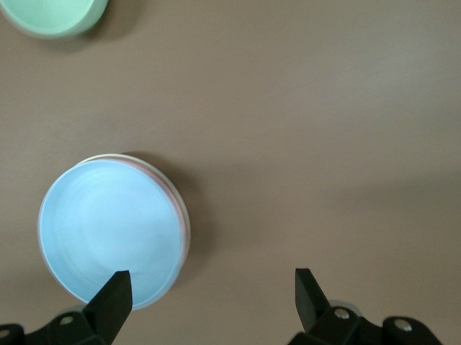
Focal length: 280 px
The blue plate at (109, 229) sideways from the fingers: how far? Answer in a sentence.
I need to move sideways to line up with the blue plate at (109, 229), and the move is 15 cm to the left.
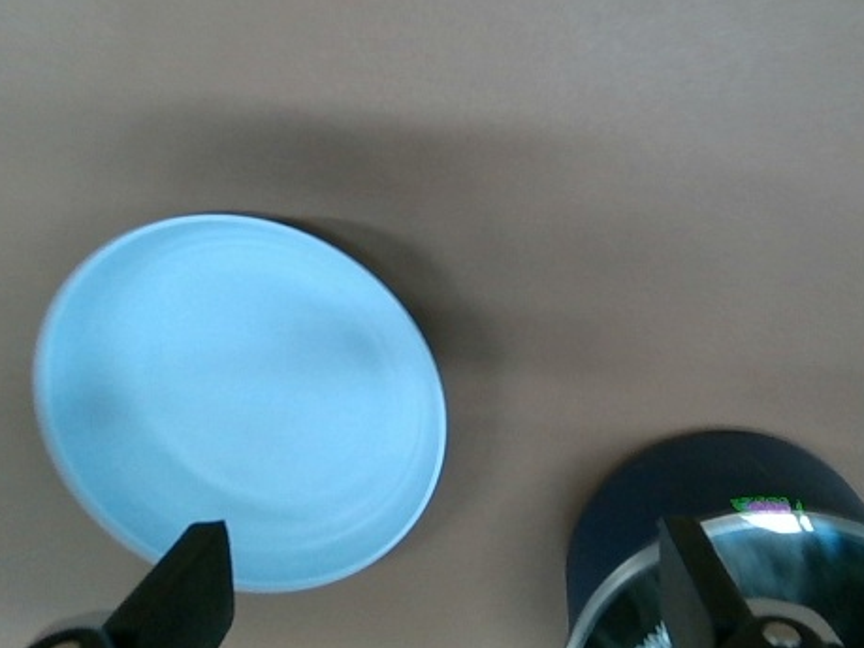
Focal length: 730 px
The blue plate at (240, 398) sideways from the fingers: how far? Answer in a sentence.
I need to move sideways to line up with the blue plate at (240, 398), and the move is 12 cm to the left.
